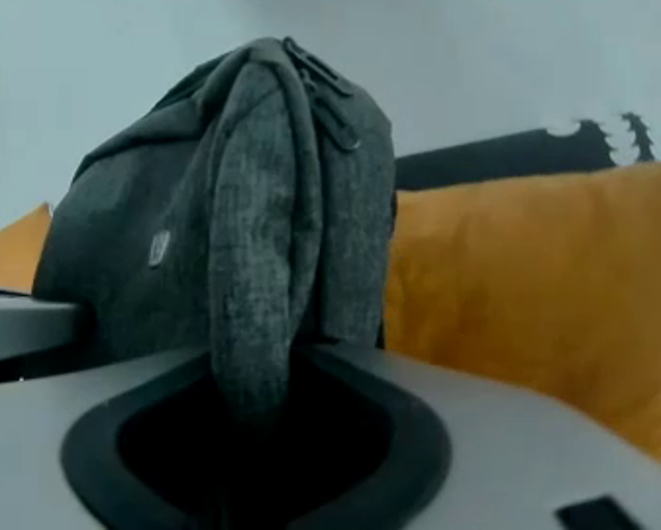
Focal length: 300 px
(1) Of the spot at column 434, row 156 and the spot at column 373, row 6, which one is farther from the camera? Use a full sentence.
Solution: In terms of distance to the camera, between the spot at column 373, row 6 and the spot at column 434, row 156 the larger belongs to the spot at column 434, row 156.
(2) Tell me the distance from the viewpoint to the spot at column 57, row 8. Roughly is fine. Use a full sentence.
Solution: The picture puts the spot at column 57, row 8 at a depth of 12 in.
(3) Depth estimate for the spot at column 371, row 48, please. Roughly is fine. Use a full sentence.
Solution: The spot at column 371, row 48 lies at roughly 13 in from the camera.
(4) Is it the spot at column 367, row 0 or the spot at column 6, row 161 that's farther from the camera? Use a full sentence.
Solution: Given the spot at column 367, row 0 and the spot at column 6, row 161, the farther one from the lens is the spot at column 6, row 161.
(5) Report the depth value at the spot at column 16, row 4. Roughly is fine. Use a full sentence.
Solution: Looking through the camera, the spot at column 16, row 4 is about 11 in away.
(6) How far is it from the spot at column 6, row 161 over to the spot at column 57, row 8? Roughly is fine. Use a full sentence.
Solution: The straight-line distance between the spot at column 6, row 161 and the spot at column 57, row 8 is 31 in.
